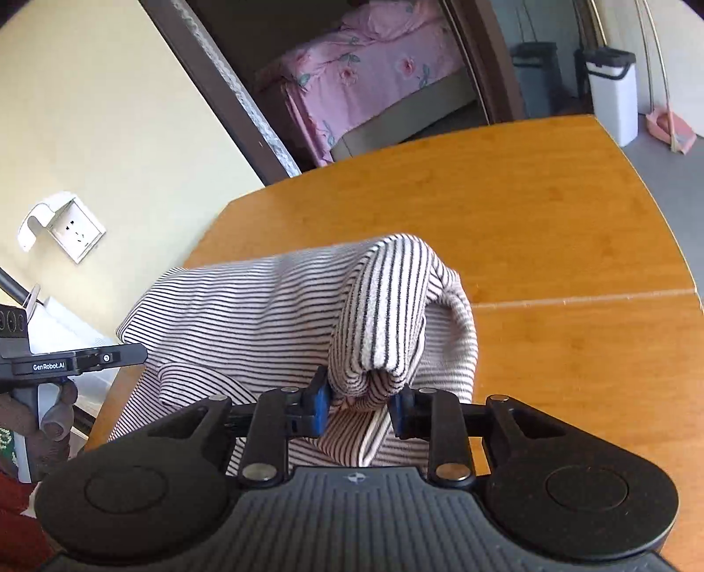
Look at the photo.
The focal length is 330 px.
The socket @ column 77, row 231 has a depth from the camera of 46.5 centimetres.
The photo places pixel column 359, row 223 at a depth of 30.4 centimetres.
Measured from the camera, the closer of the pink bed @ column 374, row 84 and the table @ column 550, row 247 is the table.
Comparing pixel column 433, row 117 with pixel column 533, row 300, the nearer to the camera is pixel column 533, row 300.
